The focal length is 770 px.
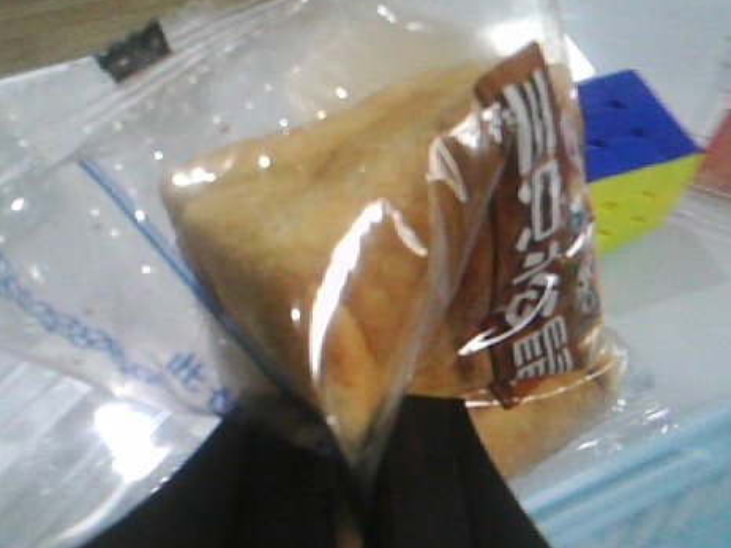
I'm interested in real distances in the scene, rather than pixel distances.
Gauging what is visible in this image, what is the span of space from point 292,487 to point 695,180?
559 mm

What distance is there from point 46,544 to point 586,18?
24.31 inches

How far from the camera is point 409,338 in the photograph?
10.2cm

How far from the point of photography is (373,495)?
0.095 m

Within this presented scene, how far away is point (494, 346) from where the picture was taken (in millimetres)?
124

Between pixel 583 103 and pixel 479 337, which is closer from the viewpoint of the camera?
pixel 479 337

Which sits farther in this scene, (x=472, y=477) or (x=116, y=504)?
(x=116, y=504)

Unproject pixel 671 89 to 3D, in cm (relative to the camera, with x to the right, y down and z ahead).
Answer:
(26.0, -15.7, 66.7)

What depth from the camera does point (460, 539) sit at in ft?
0.269

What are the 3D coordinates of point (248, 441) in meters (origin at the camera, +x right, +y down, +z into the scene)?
(-0.016, 0.022, 0.103)

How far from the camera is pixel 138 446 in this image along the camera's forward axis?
0.478 metres

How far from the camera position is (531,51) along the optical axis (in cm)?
10.8

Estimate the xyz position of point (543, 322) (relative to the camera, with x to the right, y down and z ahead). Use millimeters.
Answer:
(29, 8, 125)

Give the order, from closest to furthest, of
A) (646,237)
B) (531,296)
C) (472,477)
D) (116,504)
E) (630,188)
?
(472,477), (531,296), (116,504), (630,188), (646,237)

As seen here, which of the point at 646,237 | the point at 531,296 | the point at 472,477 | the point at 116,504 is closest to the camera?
the point at 472,477

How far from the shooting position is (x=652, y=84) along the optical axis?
2.198ft

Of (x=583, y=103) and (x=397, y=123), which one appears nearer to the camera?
(x=397, y=123)

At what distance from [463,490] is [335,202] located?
40 millimetres

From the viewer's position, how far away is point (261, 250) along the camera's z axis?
0.099m

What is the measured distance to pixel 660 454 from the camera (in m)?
0.276

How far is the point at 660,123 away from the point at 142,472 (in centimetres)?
39.5

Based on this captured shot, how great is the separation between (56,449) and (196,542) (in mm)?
441

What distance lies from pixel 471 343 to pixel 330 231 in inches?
1.41
